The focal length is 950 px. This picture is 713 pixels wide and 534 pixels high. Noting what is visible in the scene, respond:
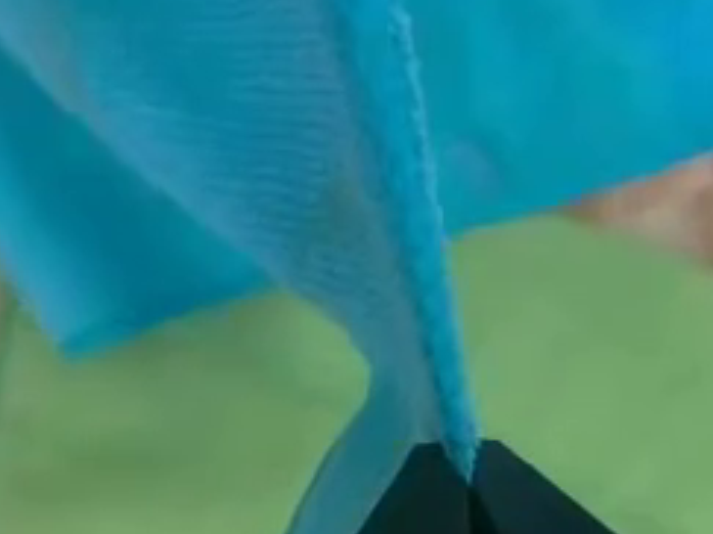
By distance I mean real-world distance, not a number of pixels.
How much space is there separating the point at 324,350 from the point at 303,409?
0.01 metres

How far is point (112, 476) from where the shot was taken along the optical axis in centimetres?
22.1

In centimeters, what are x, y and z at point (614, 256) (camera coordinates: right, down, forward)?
(6.6, -0.2, 24.5)

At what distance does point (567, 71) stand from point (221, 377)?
113 mm

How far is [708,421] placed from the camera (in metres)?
0.26

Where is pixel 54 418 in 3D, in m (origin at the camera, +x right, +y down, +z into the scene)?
(-0.069, 0.035, 0.215)

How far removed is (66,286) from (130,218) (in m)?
0.02

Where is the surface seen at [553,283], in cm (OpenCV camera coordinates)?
(4.9, 0.4, 24.1)

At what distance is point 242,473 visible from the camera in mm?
229

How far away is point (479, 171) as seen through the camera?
235mm

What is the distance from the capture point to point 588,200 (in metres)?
0.25

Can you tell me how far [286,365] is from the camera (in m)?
0.23

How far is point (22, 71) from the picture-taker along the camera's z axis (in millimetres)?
198

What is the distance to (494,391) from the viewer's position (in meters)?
0.24

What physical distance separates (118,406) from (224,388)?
0.081 feet

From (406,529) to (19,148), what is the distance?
5.96 inches

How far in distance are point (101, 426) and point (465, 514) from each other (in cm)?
15.1

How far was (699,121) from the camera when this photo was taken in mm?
249
